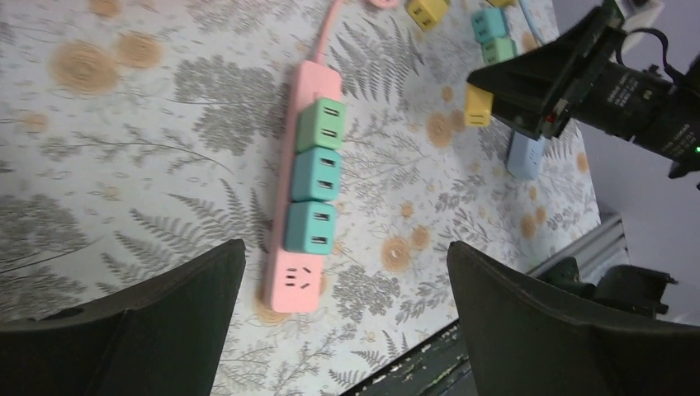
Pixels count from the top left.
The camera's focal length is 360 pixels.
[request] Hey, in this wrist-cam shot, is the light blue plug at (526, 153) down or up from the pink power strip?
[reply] up
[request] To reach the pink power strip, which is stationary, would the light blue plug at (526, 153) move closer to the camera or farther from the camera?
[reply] closer
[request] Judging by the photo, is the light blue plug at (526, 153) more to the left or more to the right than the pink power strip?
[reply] right
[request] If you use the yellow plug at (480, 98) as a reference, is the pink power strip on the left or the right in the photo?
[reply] left
